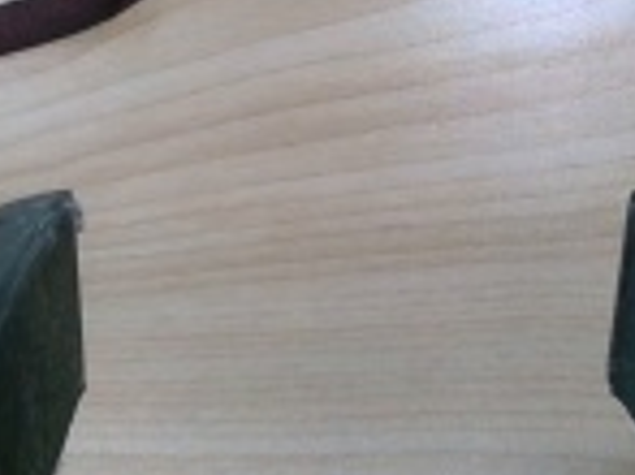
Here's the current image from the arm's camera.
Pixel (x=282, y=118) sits 177 mm from the camera.
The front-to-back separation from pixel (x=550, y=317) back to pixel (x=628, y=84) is 25 mm.
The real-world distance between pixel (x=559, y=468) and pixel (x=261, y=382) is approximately 45 mm.
